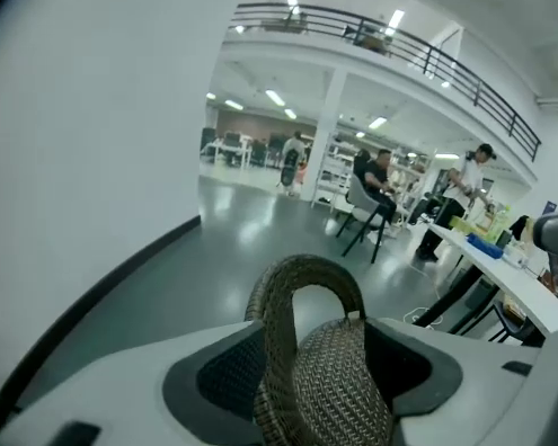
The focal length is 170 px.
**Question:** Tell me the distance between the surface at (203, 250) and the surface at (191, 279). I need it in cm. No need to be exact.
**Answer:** Roughly 32 cm.

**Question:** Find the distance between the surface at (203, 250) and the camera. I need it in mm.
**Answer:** Roughly 1305 mm.

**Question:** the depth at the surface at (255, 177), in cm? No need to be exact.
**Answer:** Roughly 430 cm.

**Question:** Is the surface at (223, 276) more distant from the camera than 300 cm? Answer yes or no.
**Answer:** No.

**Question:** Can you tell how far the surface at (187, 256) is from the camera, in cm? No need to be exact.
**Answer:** Roughly 121 cm.

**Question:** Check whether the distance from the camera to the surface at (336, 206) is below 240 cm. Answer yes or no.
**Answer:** No.

